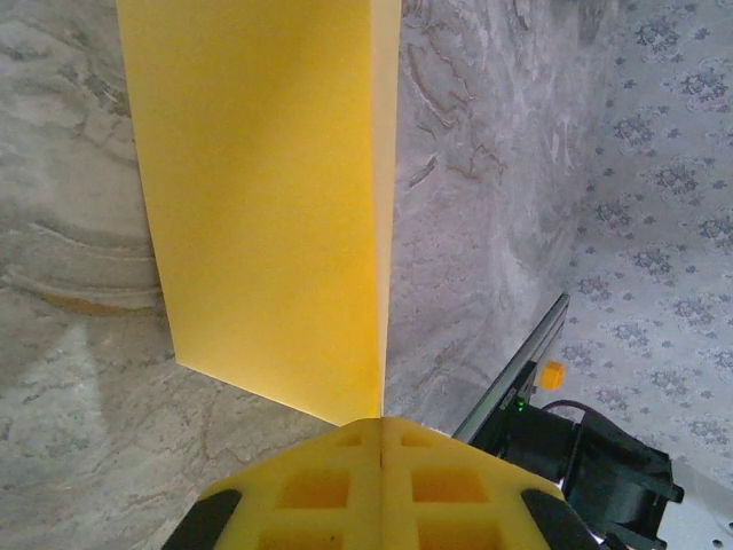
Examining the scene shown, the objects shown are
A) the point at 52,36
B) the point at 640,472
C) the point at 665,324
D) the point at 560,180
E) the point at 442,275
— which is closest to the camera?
the point at 52,36

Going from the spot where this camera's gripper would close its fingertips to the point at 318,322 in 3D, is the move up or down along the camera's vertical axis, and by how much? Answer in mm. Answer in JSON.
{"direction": "up", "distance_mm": 26}

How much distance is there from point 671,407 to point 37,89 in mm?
808

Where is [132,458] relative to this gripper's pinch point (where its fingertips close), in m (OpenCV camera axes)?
(-0.057, 0.007, 0.010)

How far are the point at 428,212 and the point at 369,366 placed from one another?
0.126 m

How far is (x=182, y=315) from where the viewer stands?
0.320ft

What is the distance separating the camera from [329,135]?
0.073 meters

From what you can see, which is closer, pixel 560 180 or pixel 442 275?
pixel 442 275

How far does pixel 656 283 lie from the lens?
632 mm

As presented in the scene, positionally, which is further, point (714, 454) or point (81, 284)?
point (714, 454)

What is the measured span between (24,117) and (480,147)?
0.203 metres

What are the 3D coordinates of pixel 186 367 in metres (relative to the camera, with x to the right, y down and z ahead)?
(-0.045, 0.022, 0.109)

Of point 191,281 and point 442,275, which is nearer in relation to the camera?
point 191,281

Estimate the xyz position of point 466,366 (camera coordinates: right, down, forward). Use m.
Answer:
(0.066, 0.064, 0.316)

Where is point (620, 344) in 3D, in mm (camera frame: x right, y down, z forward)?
(379, 105, 682)

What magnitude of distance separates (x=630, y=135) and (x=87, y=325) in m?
0.684

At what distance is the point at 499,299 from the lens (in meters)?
0.348

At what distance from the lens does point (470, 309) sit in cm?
28.9

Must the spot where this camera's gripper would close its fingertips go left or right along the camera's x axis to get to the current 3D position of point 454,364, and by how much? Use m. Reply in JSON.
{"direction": "right", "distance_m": 0.051}

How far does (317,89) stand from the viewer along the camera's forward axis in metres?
0.071

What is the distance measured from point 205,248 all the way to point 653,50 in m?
0.675

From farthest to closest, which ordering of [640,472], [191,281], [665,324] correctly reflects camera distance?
1. [665,324]
2. [640,472]
3. [191,281]

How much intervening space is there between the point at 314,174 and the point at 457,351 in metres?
0.232

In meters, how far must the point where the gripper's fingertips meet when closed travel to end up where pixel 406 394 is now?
0.145

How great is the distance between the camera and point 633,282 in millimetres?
649

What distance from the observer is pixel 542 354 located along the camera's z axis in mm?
602

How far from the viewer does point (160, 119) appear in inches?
3.21
